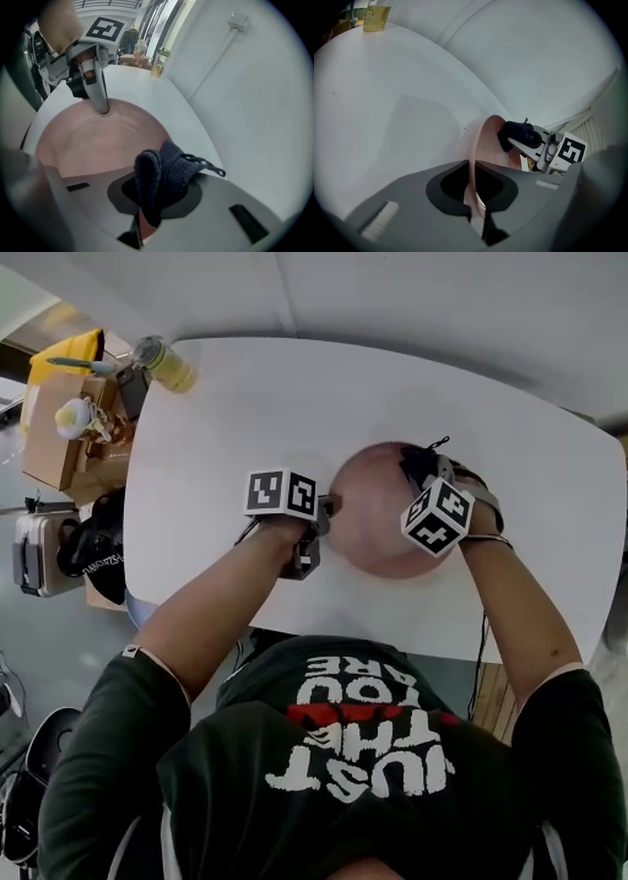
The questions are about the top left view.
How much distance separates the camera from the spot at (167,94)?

The depth is 12.9in.

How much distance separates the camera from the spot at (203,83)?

The depth is 11.9in.

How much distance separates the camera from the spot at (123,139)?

The depth is 5.7in.

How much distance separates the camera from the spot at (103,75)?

The depth is 5.0in.

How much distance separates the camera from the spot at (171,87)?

The depth is 15.8in.

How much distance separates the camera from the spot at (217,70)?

The depth is 8.9in.

